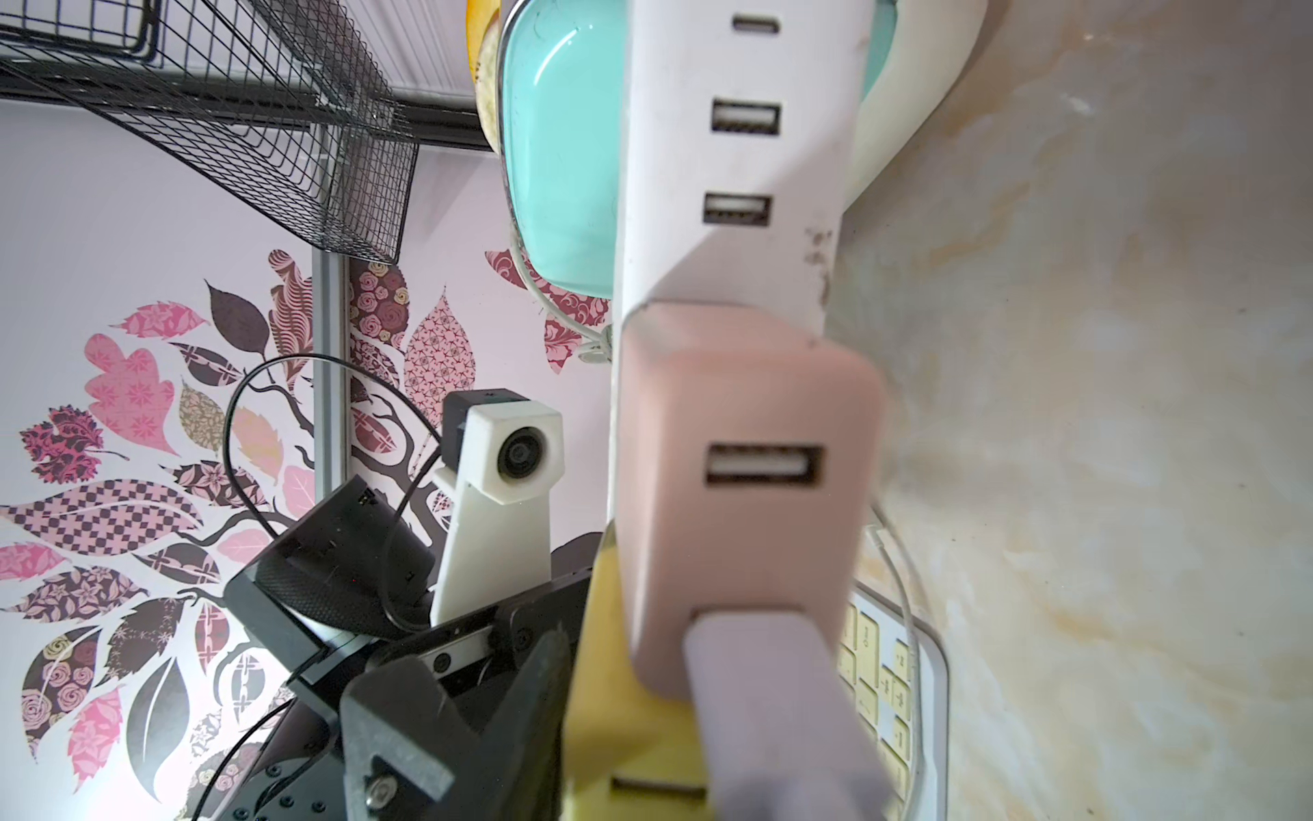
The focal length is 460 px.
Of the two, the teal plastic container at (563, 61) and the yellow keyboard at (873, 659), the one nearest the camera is the teal plastic container.
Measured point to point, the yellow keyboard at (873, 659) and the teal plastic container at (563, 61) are 0.294 m apart.
